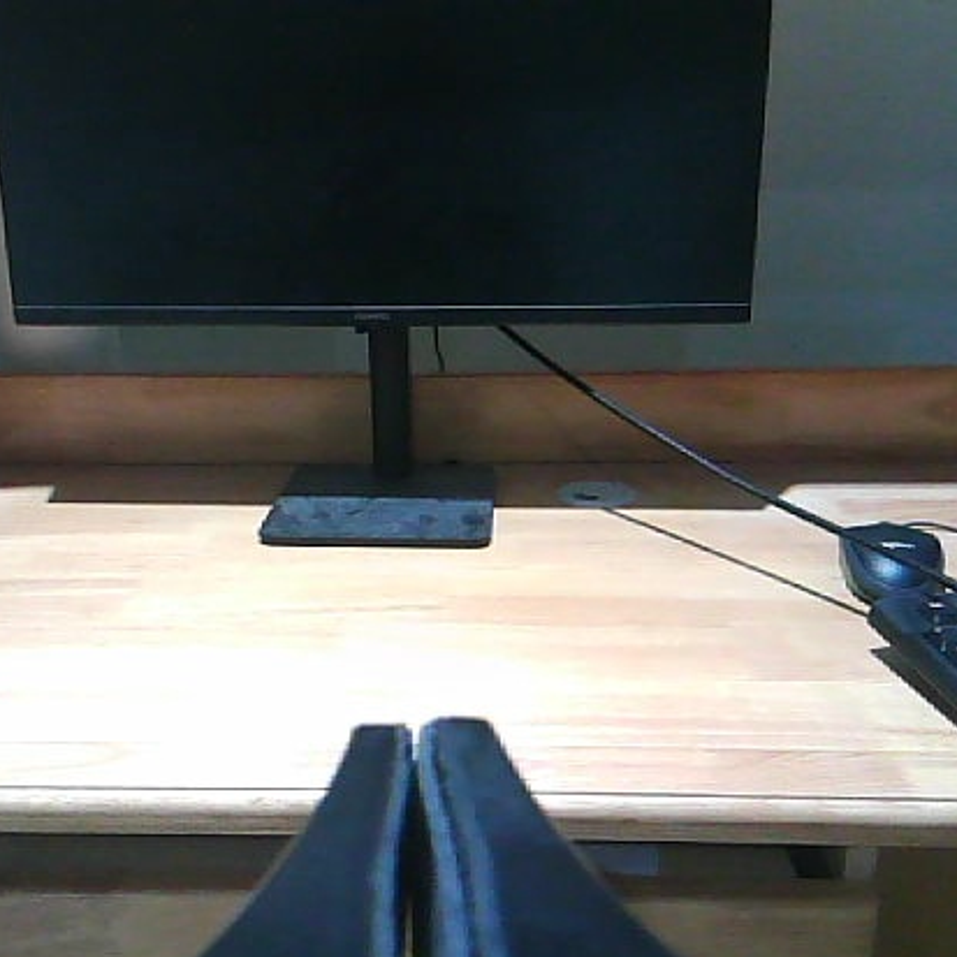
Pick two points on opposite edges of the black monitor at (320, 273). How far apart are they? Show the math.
Physical size ~ 53.9 cm
Opposite edges: (10, 273), (751, 273)
Size in the image = 751 - 10 = 741 px
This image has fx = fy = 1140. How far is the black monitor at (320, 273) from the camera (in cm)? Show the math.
Depth = focal length * physical size / size in the image = 1140 * 53.9 / 741 = 82.9 cm
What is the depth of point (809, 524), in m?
0.88
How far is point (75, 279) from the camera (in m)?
0.84
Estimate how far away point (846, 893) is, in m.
0.57
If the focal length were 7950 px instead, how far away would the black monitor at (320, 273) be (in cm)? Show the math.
Depth = focal length * physical size / size in the image = 7950 * 53.9 / 741 = 578.3 cm
